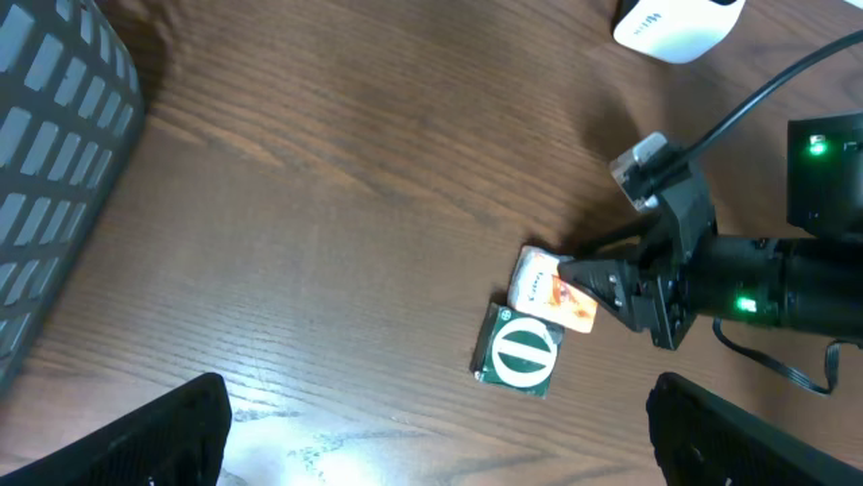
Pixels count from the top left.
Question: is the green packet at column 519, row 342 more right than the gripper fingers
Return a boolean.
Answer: True

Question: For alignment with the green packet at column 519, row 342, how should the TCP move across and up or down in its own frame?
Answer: 6.8 centimetres right, 15.5 centimetres down

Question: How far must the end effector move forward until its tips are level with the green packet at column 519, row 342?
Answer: Roughly 21.3 centimetres

